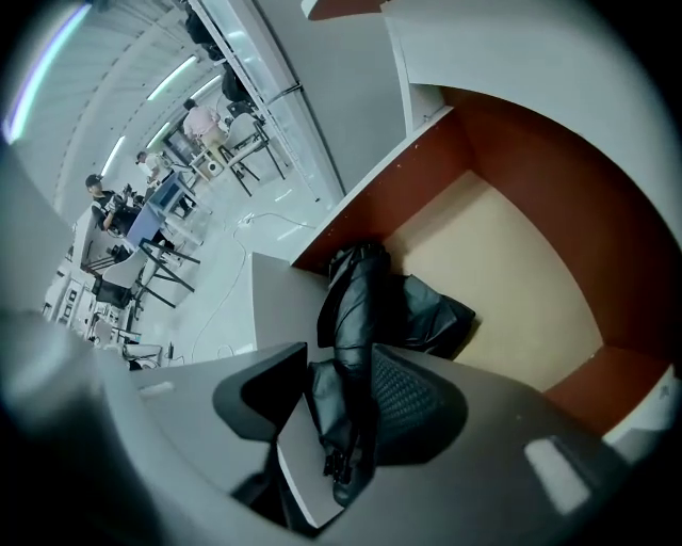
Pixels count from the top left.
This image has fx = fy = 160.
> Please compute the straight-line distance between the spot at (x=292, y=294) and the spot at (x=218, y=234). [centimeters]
184.3
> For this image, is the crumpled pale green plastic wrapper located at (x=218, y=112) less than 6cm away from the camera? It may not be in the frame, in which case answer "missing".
missing
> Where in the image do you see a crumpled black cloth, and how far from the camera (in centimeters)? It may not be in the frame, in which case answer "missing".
(x=432, y=321), 14.2cm
